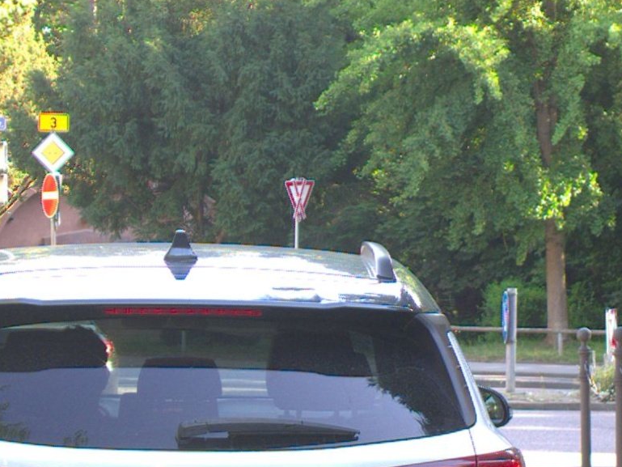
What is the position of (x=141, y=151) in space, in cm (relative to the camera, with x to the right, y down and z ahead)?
(-319, -152, 5198)

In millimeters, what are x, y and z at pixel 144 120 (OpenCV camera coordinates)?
(-3149, -2120, 52332)

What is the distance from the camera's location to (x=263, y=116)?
50850 mm

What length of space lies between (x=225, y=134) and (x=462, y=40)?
209 inches

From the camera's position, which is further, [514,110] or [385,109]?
[385,109]

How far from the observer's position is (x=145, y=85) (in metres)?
51.7

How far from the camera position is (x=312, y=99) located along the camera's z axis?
167ft

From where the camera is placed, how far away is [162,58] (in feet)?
170

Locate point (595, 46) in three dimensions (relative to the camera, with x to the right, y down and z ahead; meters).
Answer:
(4.90, -3.19, 48.03)

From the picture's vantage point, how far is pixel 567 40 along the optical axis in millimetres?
49805

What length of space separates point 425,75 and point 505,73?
263 centimetres

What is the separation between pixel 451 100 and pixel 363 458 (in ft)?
146

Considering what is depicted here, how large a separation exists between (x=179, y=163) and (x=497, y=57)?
774 centimetres

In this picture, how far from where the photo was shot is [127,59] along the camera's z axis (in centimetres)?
5343

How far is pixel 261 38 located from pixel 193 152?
8.85 feet

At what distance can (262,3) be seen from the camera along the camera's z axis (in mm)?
50599

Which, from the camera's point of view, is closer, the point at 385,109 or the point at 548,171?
the point at 548,171

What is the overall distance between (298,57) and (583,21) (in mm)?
5174

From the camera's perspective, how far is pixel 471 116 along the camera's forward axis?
48.8 meters

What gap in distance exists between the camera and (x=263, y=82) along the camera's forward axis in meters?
51.0
